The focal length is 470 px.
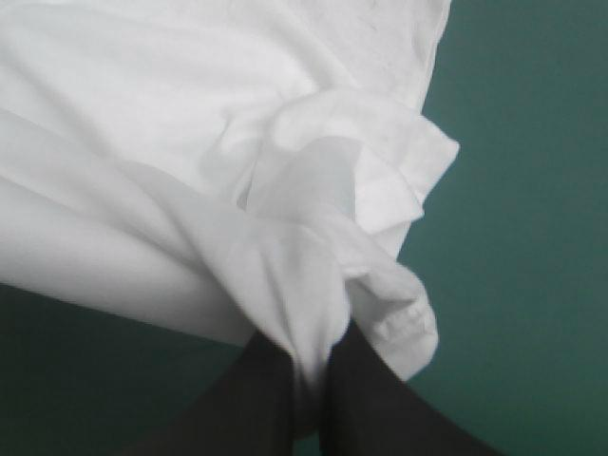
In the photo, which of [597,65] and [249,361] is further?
[597,65]

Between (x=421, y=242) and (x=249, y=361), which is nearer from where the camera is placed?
(x=249, y=361)

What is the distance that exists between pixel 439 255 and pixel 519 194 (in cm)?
5.3

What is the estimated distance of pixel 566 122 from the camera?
0.25 m

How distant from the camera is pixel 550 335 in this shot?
24.3cm

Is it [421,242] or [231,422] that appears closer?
[231,422]

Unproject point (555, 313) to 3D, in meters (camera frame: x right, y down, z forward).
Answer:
(0.130, 0.055, 0.244)

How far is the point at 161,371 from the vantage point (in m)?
0.23

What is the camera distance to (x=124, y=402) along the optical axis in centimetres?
22.8

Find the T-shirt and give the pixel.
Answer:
(191, 171)

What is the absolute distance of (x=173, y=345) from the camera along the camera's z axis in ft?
0.75

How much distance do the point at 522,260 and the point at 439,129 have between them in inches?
3.17

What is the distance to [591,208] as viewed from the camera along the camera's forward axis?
24.8 centimetres

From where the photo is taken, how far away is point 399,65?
0.785 feet

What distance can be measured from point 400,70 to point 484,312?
131 millimetres

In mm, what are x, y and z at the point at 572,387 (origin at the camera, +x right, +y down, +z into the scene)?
(138, 93, 243)

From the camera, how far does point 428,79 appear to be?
24.3 centimetres

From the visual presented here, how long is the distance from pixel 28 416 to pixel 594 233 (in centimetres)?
29.6
